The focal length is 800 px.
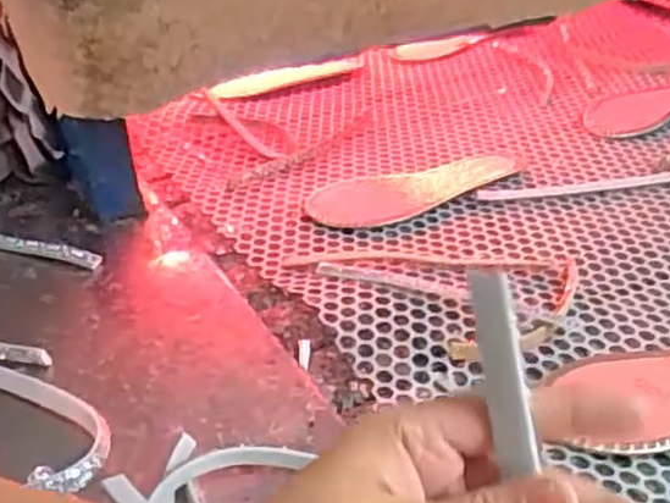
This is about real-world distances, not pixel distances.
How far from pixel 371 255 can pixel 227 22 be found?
21.7 centimetres

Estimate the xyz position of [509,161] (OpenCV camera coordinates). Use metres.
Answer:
(0.170, -0.087, 0.777)

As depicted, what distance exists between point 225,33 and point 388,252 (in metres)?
0.218

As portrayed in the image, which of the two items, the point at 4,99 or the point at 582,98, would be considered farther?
the point at 582,98

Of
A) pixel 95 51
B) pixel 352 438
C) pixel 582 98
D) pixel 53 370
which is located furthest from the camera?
pixel 582 98

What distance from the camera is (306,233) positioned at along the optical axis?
2.338 ft

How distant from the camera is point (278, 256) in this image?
0.681 meters

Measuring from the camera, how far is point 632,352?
557mm

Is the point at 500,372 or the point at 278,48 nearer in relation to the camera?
the point at 500,372

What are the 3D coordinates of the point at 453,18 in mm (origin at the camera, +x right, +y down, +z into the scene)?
(104, -203, 698)

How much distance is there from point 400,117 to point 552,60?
0.221 meters

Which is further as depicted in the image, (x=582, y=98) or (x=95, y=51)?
(x=582, y=98)

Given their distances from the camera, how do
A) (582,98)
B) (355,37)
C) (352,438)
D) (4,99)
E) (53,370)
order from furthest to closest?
(582,98)
(4,99)
(355,37)
(53,370)
(352,438)

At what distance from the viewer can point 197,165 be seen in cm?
83.3

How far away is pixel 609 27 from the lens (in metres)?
1.097

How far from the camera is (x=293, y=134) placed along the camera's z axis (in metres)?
0.899

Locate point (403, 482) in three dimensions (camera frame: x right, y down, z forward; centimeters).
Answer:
(2.0, 6.7, 23.1)

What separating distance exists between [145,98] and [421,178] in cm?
27.0

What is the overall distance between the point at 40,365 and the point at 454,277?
12.04 inches

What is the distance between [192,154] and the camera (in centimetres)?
85.5

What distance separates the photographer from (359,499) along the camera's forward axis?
0.741ft

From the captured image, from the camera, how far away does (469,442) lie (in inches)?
9.42

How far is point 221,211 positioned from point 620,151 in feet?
1.328
